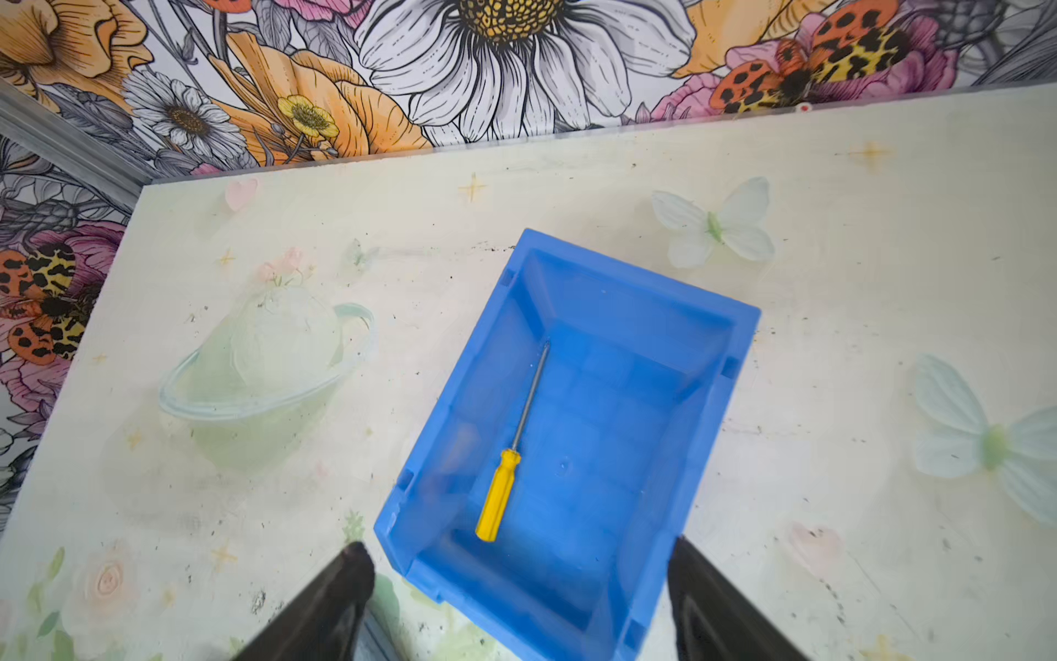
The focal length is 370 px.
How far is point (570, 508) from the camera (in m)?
0.298
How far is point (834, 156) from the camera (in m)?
0.339
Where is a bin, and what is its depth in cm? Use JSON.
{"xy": [736, 325], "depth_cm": 20.6}
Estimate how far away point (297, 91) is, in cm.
42.1
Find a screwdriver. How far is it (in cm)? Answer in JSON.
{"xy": [504, 487], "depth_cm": 30.2}
